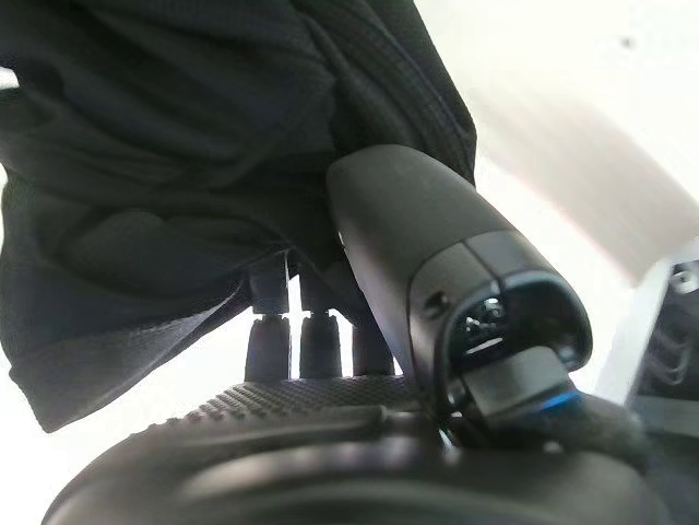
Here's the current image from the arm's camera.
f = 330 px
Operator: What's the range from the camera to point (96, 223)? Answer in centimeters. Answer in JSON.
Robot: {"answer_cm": 9.1}
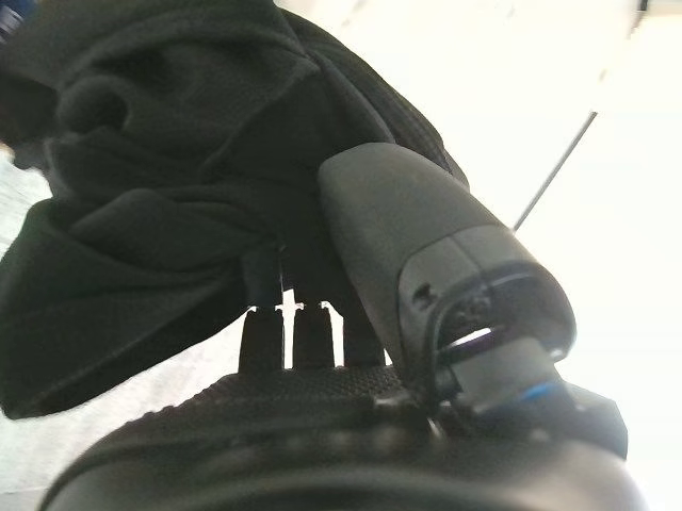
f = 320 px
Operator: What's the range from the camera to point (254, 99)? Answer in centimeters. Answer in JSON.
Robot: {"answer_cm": 8.8}
